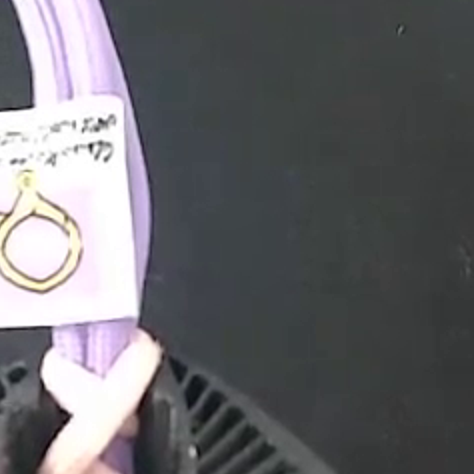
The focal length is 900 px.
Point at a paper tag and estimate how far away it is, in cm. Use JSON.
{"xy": [21, 191], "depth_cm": 13.1}
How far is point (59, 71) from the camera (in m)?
0.14
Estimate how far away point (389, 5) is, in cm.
39.1
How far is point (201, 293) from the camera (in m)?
0.35
